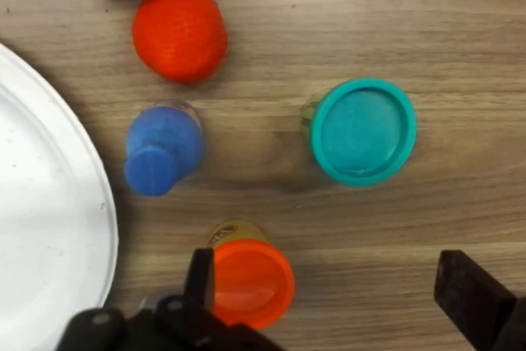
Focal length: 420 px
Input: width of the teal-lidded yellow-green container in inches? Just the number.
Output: 2.0
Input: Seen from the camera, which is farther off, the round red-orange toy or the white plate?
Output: white plate
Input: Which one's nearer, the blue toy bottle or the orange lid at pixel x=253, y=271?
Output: blue toy bottle
